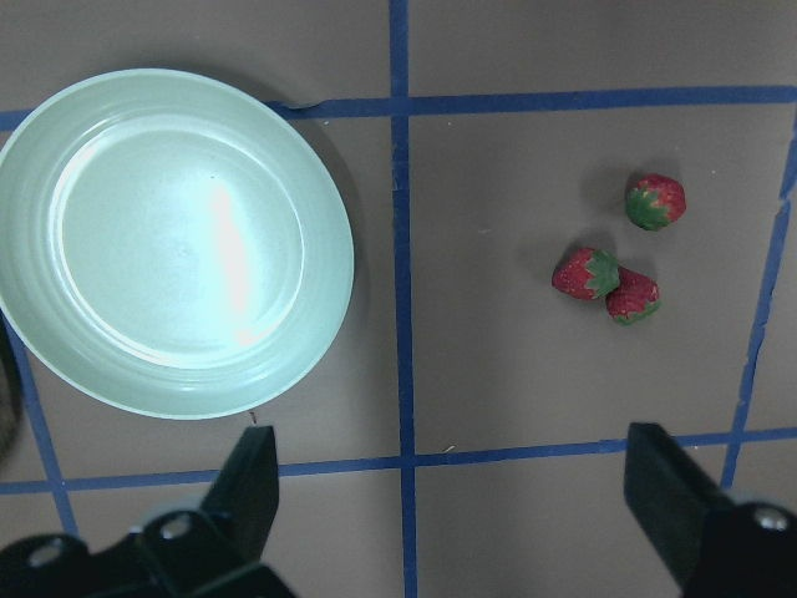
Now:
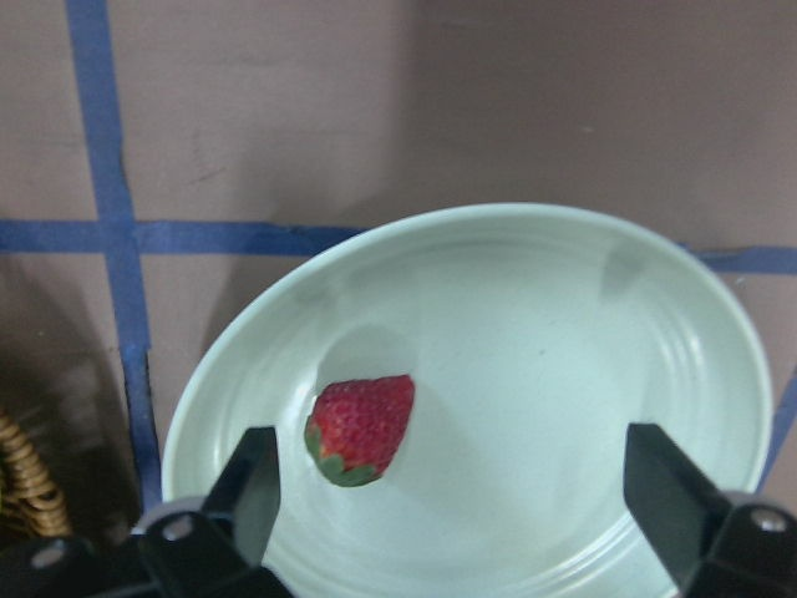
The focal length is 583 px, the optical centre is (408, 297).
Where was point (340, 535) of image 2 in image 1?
[117, 315]
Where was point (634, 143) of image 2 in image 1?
[224, 42]
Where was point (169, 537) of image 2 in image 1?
on the gripper
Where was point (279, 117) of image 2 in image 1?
[24, 48]
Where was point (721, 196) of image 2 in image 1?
[290, 69]
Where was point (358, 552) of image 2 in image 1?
[132, 328]
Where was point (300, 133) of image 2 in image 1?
[37, 56]
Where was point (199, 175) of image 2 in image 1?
out of view
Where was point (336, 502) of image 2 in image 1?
[109, 290]
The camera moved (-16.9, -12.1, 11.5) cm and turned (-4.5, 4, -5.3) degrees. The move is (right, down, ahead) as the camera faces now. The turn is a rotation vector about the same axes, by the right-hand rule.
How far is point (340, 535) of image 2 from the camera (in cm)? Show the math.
In image 1: (117, 315)
Lens distortion: small
With the camera's turn undone = (117, 315) rotated by (4.5, -4, 5.3) degrees = (65, 239)
Parallax in y = 239 − 535 = -296 px
Pixels from centre = 239 − 297 = -58 px
Depth = (focal length × move down − pixels from centre × move ahead) ÷ parallax = (583 × (-12.1) − (-58) × 11.5) ÷ (-296) = (-7054.3 − (-667)) ÷ (-296) = -6387.3 ÷ (-296) = 21.6 cm
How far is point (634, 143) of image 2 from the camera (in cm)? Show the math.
In image 1: (224, 42)
Lens distortion: small
With the camera's turn undone = (224, 42) rotated by (4.5, -4, 5.3) degrees = (198, -41)
Parallax in x = 198 − 634 = -436 px
Pixels from centre = 198 − 408 = -210 px
Depth = (focal length × move right − pixels from centre × move ahead) ÷ parallax = (583 × (-16.9) − (-210) × 11.5) ÷ (-436) = (-9852.7 − (-2415)) ÷ (-436) = -7437.7 ÷ (-436) = 17.1 cm
